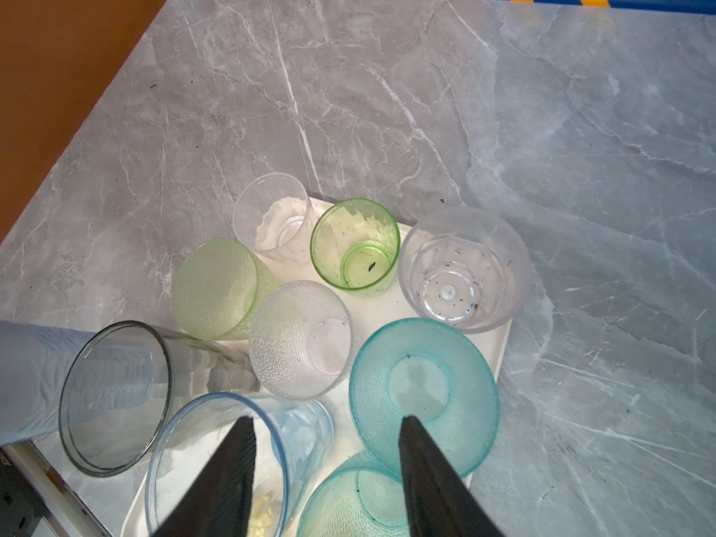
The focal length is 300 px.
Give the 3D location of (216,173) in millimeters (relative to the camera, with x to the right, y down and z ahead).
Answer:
(-194, -121, 392)

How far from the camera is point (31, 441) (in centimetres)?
33.4

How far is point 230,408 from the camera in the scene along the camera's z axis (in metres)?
0.166

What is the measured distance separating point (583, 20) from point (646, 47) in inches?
2.74

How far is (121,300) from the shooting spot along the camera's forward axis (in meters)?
0.363

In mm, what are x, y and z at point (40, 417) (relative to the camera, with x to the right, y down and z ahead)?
(-231, 102, 202)

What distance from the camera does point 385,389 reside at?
6.89 inches

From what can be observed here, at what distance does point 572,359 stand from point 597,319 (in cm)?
3.9

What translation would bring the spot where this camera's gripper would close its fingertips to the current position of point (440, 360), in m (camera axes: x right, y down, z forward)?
(0.055, 0.000, 0.080)

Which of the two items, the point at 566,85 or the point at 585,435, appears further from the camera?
the point at 566,85

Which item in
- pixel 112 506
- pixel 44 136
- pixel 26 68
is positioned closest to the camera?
pixel 112 506

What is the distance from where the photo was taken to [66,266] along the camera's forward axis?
1.296 ft

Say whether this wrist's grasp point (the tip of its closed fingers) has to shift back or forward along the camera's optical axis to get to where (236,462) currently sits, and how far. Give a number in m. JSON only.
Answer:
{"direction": "back", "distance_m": 0.021}

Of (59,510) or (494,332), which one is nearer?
(494,332)

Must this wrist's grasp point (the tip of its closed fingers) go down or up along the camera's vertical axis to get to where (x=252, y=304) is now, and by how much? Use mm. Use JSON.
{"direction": "up", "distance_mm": 23}

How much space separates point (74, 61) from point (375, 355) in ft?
2.295

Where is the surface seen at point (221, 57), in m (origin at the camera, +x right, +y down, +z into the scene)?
(-0.219, -0.315, 0.455)

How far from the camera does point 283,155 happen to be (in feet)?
1.247

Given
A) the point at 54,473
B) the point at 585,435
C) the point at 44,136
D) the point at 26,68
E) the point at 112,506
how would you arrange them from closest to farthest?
the point at 585,435 < the point at 112,506 < the point at 54,473 < the point at 26,68 < the point at 44,136

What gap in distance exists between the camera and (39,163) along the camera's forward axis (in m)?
0.460

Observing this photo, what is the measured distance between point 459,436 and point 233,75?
1.682 feet

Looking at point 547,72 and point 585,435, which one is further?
point 547,72

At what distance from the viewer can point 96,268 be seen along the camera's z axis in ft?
1.262

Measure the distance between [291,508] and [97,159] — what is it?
0.558m

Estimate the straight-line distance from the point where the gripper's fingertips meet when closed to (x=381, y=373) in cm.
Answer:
8.5

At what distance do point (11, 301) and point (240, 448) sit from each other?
0.570 metres

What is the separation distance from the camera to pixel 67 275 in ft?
1.281
